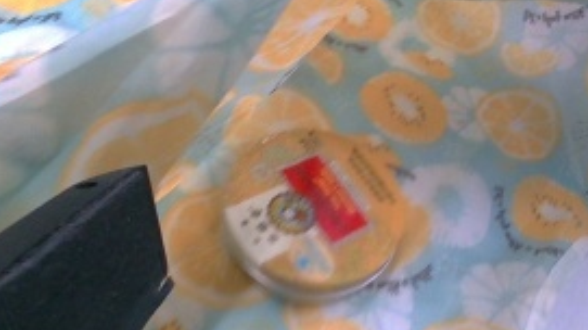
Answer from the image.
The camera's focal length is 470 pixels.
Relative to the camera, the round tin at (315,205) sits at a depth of 7 inches.
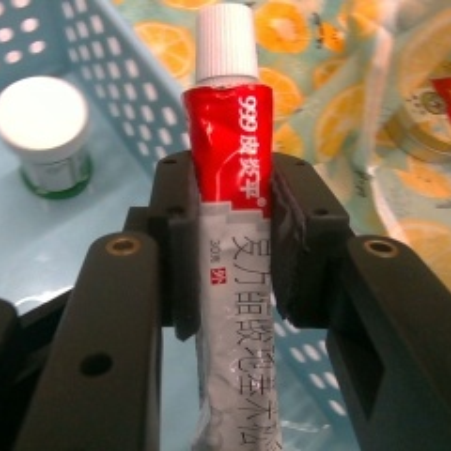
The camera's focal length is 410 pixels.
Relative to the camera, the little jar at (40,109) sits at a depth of 7 inches.
